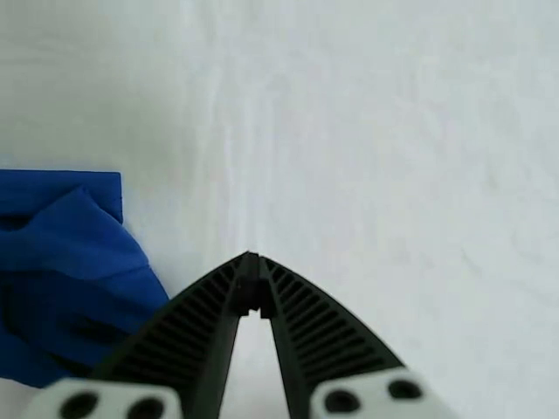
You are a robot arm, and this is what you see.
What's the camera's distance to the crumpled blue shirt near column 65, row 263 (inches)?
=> I'd say 6.6 inches.
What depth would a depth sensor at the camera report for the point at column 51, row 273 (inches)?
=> About 6.9 inches from the camera.
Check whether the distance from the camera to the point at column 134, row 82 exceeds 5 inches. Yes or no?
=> Yes
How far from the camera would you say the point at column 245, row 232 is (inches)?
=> That's 7.2 inches.
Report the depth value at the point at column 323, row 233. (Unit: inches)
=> 7.1 inches from the camera.
